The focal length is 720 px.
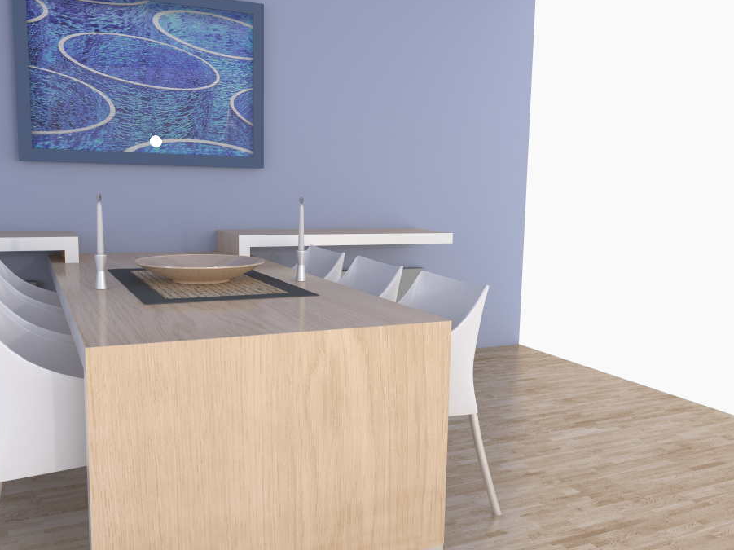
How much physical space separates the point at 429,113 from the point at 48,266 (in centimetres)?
244

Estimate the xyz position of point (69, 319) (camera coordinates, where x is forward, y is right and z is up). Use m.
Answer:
(2.22, -0.90, -0.13)

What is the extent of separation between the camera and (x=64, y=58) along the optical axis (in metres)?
3.66

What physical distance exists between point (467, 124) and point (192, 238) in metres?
1.95

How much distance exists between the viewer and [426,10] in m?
4.55

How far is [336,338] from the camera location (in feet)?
6.46

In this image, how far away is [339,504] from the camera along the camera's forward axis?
2035 millimetres

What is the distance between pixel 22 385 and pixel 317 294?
104 cm

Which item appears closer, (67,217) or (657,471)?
(657,471)

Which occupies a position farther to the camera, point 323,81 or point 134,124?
point 323,81

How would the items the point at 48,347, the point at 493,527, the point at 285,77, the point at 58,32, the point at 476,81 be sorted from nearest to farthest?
the point at 48,347 < the point at 493,527 < the point at 58,32 < the point at 285,77 < the point at 476,81

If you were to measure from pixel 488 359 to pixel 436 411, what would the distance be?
8.62 ft

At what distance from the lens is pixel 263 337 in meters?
1.88

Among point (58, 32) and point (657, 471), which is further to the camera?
point (58, 32)

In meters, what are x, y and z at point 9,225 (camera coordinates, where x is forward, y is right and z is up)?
(3.70, -1.81, 0.25)

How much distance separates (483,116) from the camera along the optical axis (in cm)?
483

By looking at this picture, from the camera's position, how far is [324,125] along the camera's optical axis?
436 cm

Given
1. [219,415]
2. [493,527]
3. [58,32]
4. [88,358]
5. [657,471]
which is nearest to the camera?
[88,358]

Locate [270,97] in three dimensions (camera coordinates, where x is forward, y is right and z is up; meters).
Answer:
(4.20, -0.55, 1.03)

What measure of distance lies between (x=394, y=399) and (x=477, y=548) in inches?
22.7

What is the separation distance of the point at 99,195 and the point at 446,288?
1.28 m

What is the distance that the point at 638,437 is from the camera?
3247 millimetres

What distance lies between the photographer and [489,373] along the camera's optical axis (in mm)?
4343
